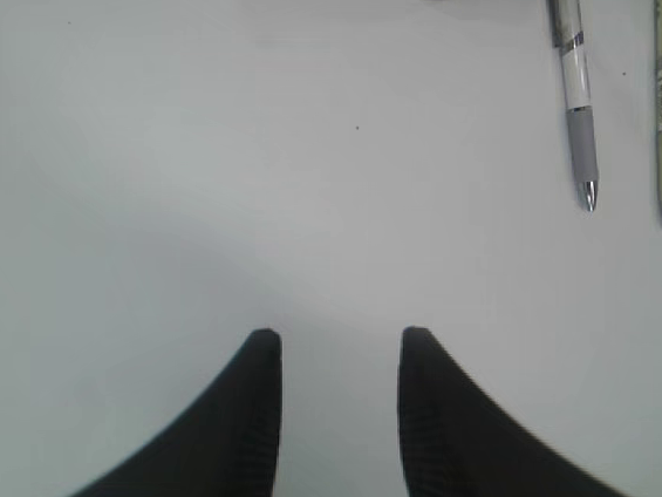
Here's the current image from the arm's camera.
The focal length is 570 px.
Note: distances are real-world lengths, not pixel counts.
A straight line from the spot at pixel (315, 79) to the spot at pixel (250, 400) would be 22.7 centimetres long.
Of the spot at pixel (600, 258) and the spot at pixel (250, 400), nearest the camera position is the spot at pixel (250, 400).
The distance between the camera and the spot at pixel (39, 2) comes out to 26.4 centimetres.
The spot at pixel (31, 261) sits 26.8 centimetres from the camera.
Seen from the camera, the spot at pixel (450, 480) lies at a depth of 7.9 centimetres.
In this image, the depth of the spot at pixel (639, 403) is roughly 32.9 centimetres.
